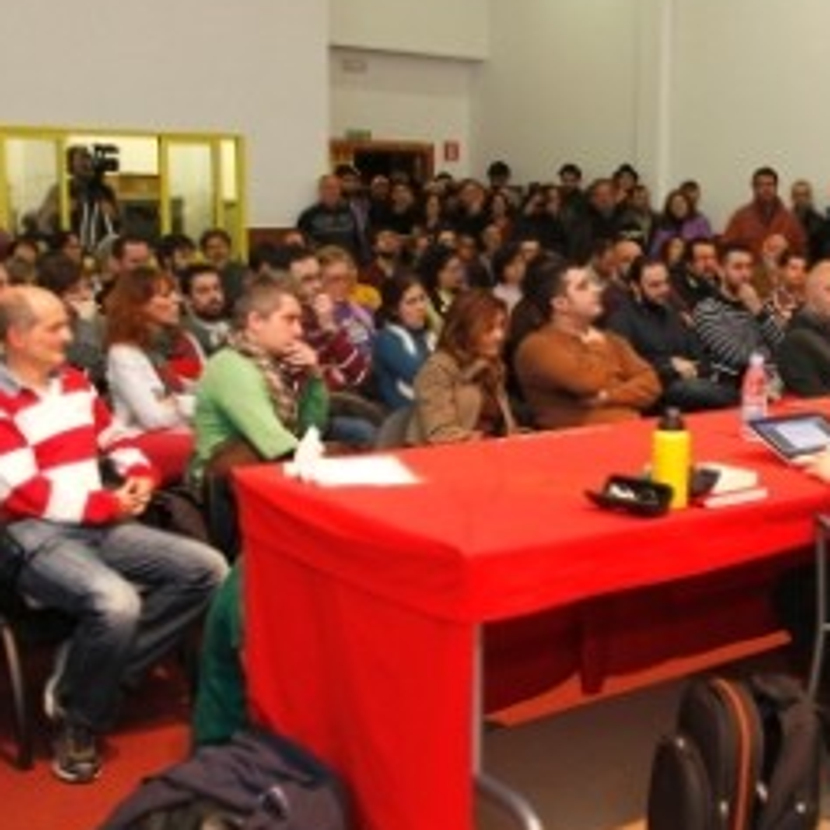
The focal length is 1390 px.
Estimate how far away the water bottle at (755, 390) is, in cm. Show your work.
Edges: (757, 352), (750, 429)
Real size ≈ 19.7 cm
Apparent size = √((757 - 750)² + (429 - 352)²) = 77 px
Distance = focal length · real size / apparent size = 1390 · 19.7 / 77 = 355.6 cm
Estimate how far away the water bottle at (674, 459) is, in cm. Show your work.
Edges: (672, 408), (672, 510)
Real size ≈ 19.2 cm
Apparent size = 510 - 408 = 102 px
Distance = focal length · real size / apparent size = 1390 · 19.2 / 102 = 261.6 cm
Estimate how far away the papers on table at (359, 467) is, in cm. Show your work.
Edges: (297, 442), (415, 484)
Real size ≈ 24.6 cm
Apparent size = √((415 - 297)² + (484 - 442)²) = 125 px
Distance = focal length · real size / apparent size = 1390 · 24.6 / 125 = 273.6 cm
